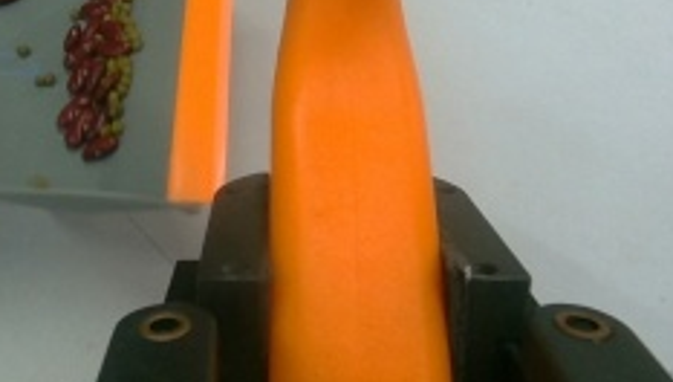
Range to the lip at pixel (197, 47), in centimeters? about 21.8 cm
How far is the surface at (379, 82) from me, looking through this camera, in centimeters? about 9.6 cm
Tell me the distance from the viewpoint to the surface at (50, 120). Use centimeters. about 22.6 cm
Of the surface at (660, 33) and the brush handle at pixel (359, 279), which sits deeper in the scene? the surface at (660, 33)
Depth reading at the surface at (102, 128), in centimeters? about 21.3 cm
Which one's nearer, the surface at (628, 264) or the surface at (475, 218)? the surface at (475, 218)
What's the distance to the surface at (353, 195) from the camera position, in centimeters? about 8.7 cm
How far apart are the lip at pixel (197, 47) and the brush handle at pixel (359, 279) in real space, point to point, in centimeters? about 15.8 cm
